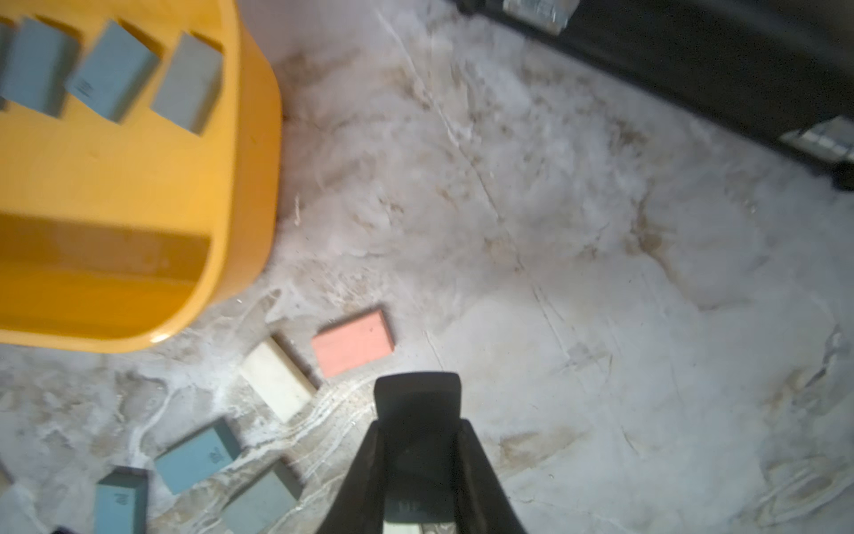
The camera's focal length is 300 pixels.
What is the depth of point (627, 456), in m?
0.193
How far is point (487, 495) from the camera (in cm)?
6.5
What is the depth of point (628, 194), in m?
0.181
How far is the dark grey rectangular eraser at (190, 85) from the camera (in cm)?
15.5
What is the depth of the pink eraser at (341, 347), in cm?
17.9
